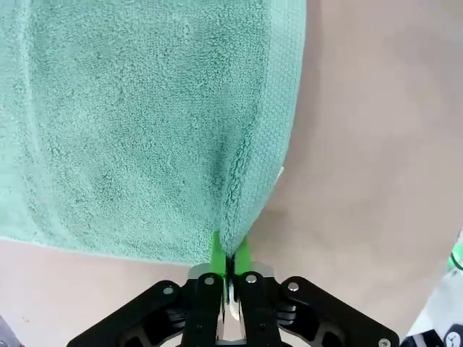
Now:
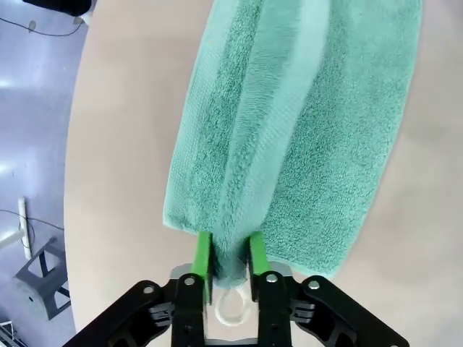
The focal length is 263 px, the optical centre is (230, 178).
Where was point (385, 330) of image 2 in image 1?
on the gripper
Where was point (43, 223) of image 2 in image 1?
hidden
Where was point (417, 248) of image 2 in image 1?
[144, 210]
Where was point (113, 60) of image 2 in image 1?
out of view
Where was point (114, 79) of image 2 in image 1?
out of view
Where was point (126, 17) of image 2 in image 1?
out of view
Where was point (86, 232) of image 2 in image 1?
out of view
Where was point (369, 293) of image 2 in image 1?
[127, 274]
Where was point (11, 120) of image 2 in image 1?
out of view
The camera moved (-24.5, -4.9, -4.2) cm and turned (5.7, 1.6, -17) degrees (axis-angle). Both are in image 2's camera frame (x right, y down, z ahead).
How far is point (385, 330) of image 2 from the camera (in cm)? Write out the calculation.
Match in image 1: it moves with the camera, so can't triangulate
Depth by eye ≈ 6.9 cm
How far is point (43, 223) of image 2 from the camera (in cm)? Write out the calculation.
Match in image 1: hidden, so can't triangulate
Depth by eye ≈ 140.2 cm
